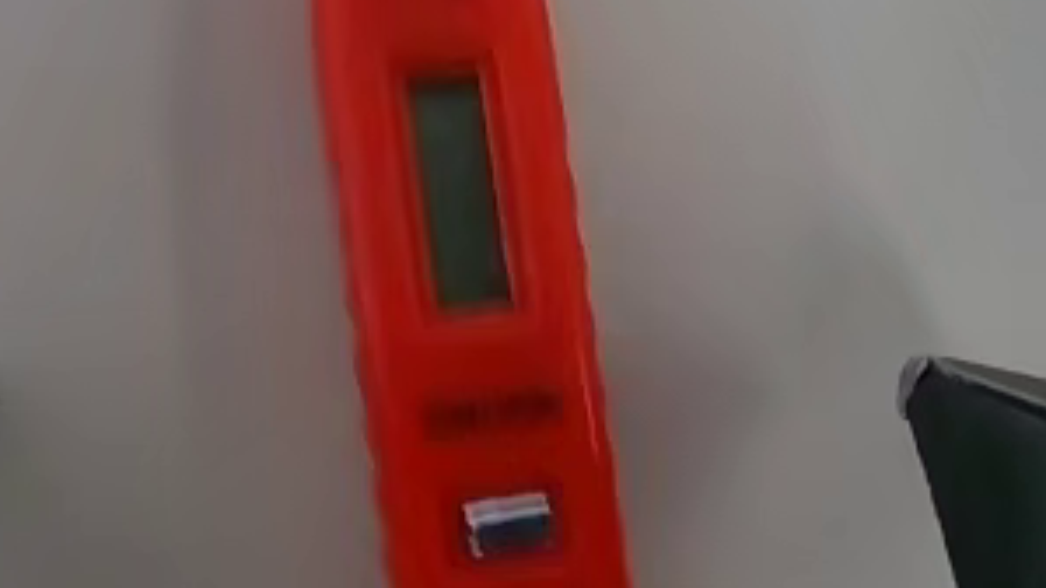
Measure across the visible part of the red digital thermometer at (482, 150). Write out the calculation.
Physical size ≈ 1.6 cm
Endpoints: (335, 172), (564, 139)
Apparent size = √((564 - 335)² + (172 - 139)²) = 231 px
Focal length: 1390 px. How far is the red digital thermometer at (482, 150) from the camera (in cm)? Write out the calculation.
Depth = focal length × physical size / apparent size = 1390 × 1.6 / 231 = 9.6 cm
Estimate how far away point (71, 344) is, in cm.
10.5
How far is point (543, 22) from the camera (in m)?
0.097
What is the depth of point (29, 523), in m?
0.105
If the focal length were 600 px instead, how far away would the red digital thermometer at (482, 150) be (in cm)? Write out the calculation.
Depth = focal length × physical size / apparent size = 600 × 1.6 / 231 = 4.2 cm
